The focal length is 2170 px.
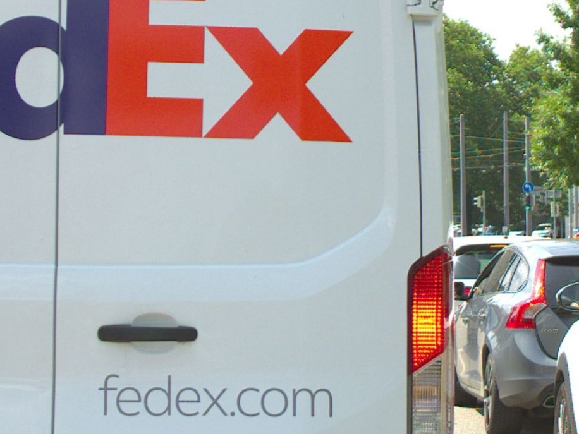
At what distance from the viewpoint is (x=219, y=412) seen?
514 centimetres

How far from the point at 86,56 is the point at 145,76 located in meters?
0.15

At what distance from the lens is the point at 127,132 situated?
5184 millimetres

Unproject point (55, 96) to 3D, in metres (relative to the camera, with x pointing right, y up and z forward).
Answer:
(-0.57, 0.29, 5.23)

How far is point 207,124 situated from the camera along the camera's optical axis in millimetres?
5194

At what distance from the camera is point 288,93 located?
5220mm

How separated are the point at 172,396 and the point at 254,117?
27.3 inches

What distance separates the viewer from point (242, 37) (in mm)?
5224

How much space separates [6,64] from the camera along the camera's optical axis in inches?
205

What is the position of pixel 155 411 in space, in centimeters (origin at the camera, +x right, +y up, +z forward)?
(-32, -46, 513)

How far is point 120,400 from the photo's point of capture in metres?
5.15

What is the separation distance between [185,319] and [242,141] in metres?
0.45

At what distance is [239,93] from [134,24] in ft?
1.01

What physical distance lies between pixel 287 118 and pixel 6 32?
71 centimetres

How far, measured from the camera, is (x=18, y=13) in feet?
17.1

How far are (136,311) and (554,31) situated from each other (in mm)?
37105

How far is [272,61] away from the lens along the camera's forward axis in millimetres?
5213

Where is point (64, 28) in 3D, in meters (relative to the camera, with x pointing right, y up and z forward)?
(-0.54, 0.45, 5.22)
